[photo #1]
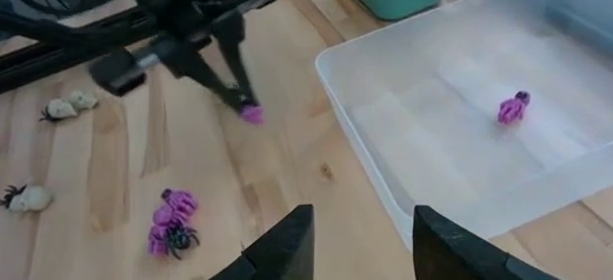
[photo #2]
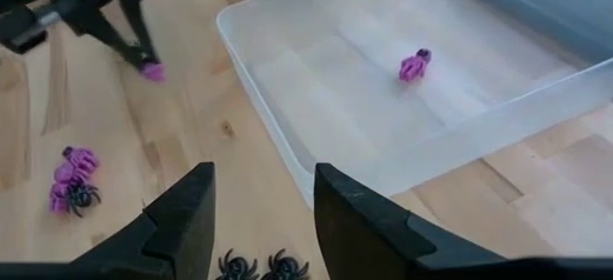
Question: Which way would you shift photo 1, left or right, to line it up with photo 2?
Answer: left

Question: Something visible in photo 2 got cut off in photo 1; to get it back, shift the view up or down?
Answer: down

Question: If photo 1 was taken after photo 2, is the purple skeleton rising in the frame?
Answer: no

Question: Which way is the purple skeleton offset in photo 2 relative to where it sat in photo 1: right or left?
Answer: left

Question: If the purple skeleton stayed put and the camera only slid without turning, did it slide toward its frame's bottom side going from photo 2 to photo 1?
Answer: no

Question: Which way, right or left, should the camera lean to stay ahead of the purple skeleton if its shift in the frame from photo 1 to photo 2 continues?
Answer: left

